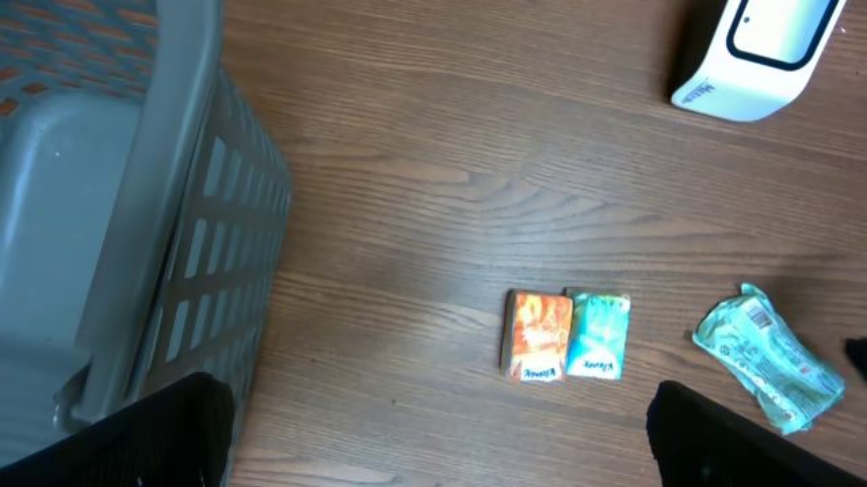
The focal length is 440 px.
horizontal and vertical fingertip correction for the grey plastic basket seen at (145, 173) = Left by 76mm, then up by 38mm
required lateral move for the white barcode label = Right
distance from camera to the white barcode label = 399mm
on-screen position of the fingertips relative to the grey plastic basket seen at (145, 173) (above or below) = Below
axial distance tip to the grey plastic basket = 41mm
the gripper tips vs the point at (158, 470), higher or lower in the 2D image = Higher
